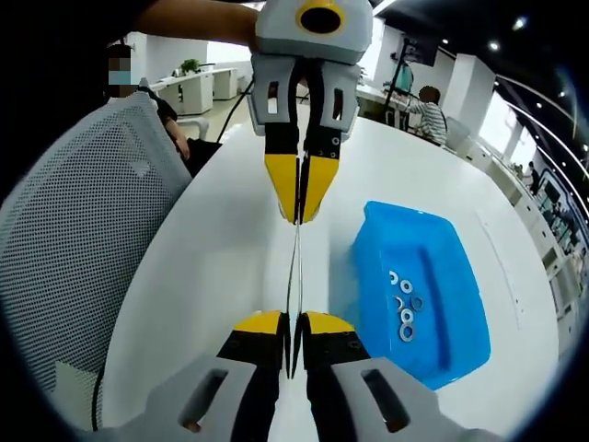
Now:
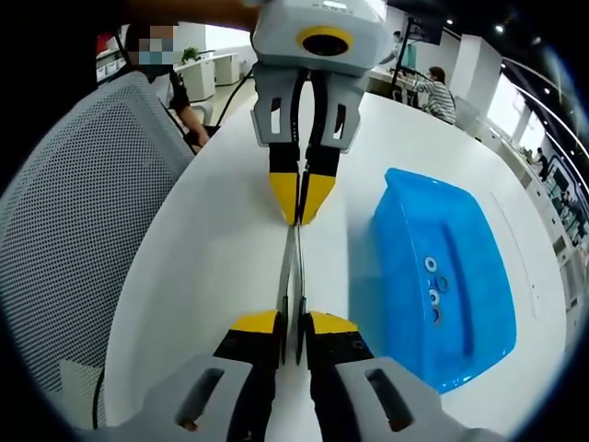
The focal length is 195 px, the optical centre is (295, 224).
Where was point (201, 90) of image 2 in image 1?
[198, 104]
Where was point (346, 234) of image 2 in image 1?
[328, 258]
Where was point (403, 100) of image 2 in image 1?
[395, 122]
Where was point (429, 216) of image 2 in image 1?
[406, 242]
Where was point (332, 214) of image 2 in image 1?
[316, 240]
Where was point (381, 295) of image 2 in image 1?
[357, 313]
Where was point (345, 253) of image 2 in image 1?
[326, 276]
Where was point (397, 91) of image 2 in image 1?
[390, 112]
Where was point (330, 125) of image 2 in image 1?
moved
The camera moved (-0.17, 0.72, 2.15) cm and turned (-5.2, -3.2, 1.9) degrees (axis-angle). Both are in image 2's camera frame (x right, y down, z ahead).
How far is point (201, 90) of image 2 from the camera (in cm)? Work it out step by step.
In image 1: (198, 104)
Lens distortion: too large to triangulate
Depth ~ 229.7 cm
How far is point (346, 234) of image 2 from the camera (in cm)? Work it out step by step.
In image 1: (328, 258)
Lens distortion: small
With the camera's turn undone = (328, 258) rotated by (5.2, 3.2, -1.9) degrees = (340, 239)
Shift in x = 340 - 346 = -6 px, too small to triangulate
Depth ~ 16.8 cm
